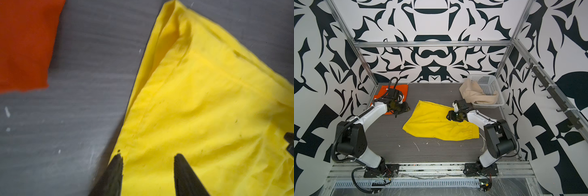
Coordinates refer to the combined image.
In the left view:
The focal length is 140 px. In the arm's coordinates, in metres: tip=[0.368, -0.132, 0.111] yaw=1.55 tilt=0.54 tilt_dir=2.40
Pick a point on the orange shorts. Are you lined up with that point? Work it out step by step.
Orange shorts: at (1, 32)
Where the gripper would land: (118, 120)
Gap right in the image ≈ -0.095 m
Gap up in the image ≈ 0.087 m
Image right, in the arm's axes = (cos(yaw), sin(yaw)) = (cos(1.55), sin(1.55)) = (0.021, 1.000)
Image up, in the arm's axes = (-sin(yaw), cos(yaw)) = (-1.000, 0.021)
Move = gap right * image right + gap up * image up = -0.095 * (0.021, 1.000) + 0.087 * (-1.000, 0.021) = (-0.089, -0.093) m
Goal = tip + move = (0.368, -0.132) + (-0.089, -0.093) = (0.279, -0.225) m
Length of the move = sqrt((-0.089)^2 + (-0.093)^2) = 0.129 m
Lined up (within 0.02 m)? 0.129 >= 0.02, so no
